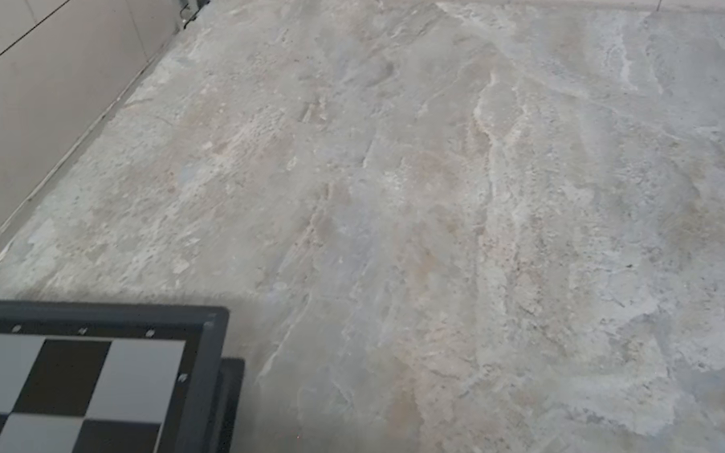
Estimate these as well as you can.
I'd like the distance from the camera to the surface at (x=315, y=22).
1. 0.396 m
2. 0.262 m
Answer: 1.
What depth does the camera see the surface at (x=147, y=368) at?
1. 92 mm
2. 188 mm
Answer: 2.
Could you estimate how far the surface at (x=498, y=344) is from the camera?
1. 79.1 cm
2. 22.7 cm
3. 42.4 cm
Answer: 2.
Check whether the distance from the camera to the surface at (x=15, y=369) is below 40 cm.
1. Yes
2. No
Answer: 1.
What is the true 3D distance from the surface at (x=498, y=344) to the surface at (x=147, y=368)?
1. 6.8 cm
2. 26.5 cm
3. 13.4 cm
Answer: 3.
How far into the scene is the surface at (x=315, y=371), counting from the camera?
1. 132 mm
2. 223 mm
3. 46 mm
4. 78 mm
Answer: 2.
